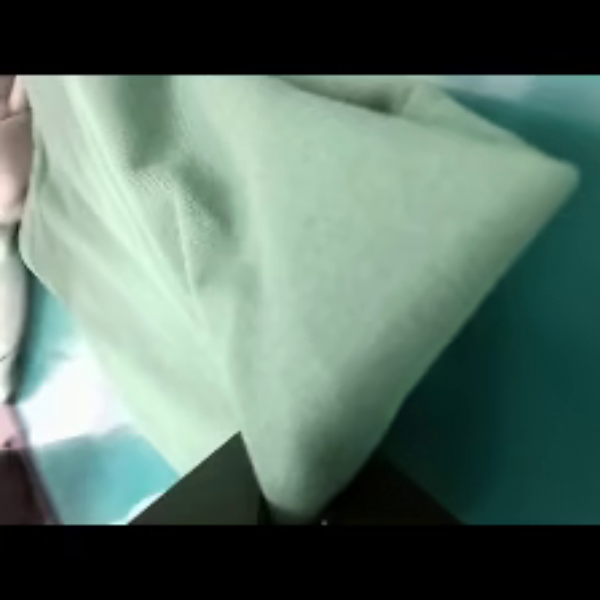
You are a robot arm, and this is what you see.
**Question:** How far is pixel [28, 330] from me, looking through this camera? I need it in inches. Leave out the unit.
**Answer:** 21.6

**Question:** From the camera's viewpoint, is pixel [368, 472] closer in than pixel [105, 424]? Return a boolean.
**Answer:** true

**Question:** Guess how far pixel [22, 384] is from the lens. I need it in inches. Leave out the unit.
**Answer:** 23.1

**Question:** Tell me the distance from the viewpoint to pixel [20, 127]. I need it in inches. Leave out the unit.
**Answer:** 16.0

